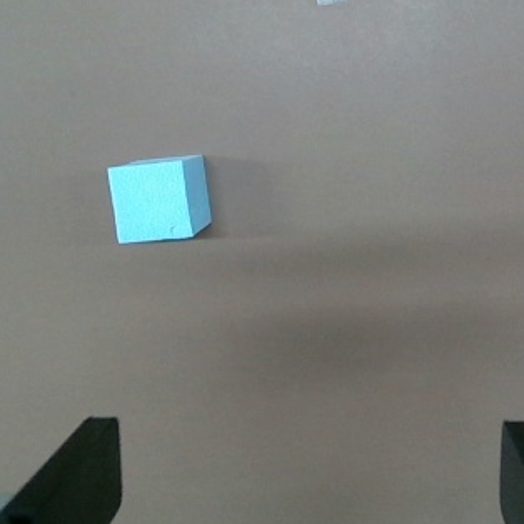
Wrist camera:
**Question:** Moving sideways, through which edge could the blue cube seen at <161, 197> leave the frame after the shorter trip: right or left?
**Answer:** left

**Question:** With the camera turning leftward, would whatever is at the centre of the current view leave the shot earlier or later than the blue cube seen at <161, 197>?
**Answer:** earlier

